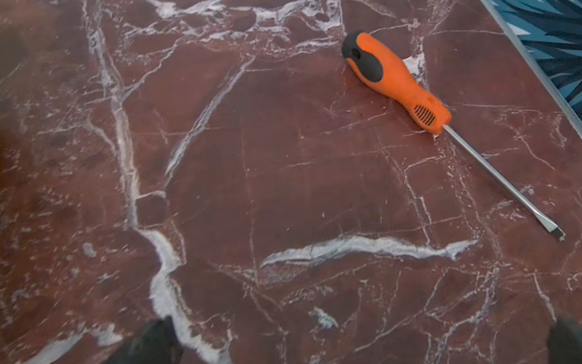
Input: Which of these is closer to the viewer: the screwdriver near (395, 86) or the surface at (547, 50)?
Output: screwdriver near (395, 86)
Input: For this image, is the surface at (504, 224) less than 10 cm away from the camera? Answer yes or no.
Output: no
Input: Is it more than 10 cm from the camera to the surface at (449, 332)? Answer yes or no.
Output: yes
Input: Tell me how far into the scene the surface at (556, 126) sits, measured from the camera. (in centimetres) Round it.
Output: 27
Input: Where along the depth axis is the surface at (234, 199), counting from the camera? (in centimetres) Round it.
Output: 25
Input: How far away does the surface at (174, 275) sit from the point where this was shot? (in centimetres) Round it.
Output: 23
